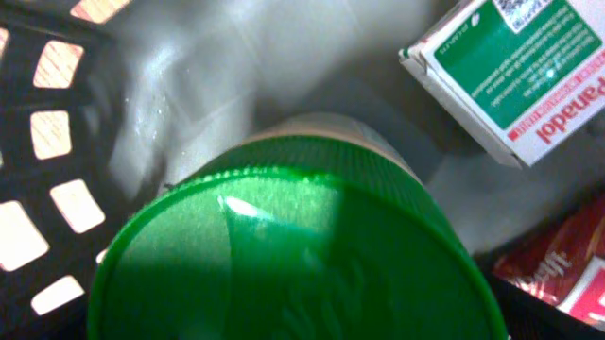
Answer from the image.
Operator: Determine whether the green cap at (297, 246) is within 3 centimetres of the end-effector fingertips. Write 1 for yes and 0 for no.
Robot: 0
